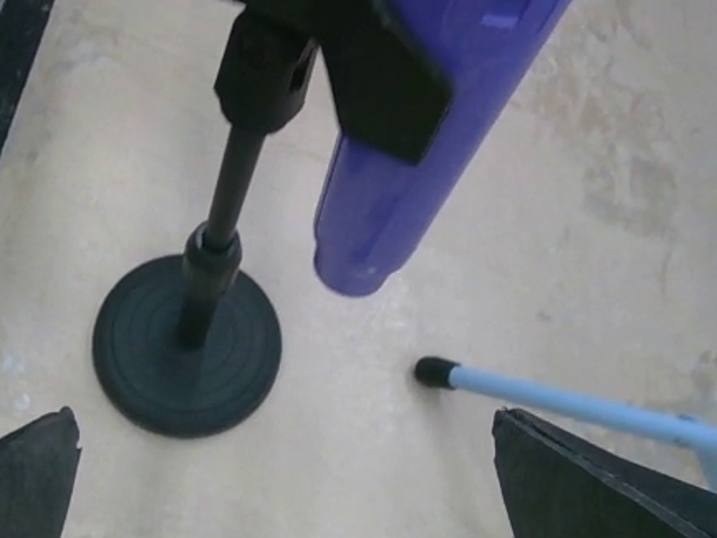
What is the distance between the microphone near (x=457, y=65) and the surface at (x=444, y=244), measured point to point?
They're about 37.2 centimeters apart.
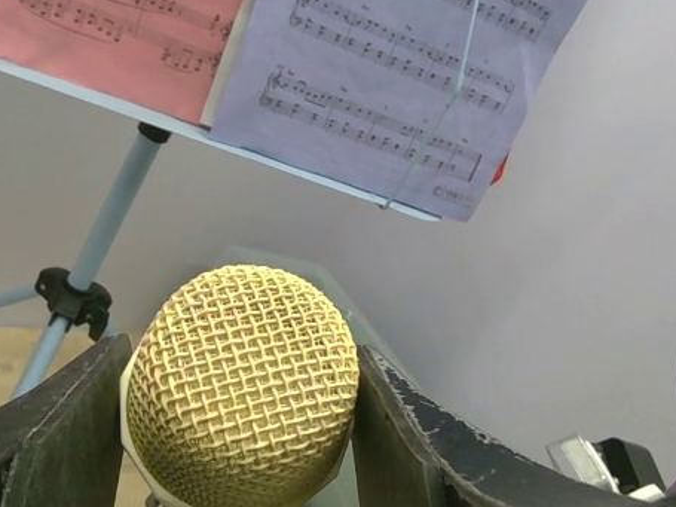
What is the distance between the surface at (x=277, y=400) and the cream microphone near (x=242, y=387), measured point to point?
They're about 0.6 centimeters apart.
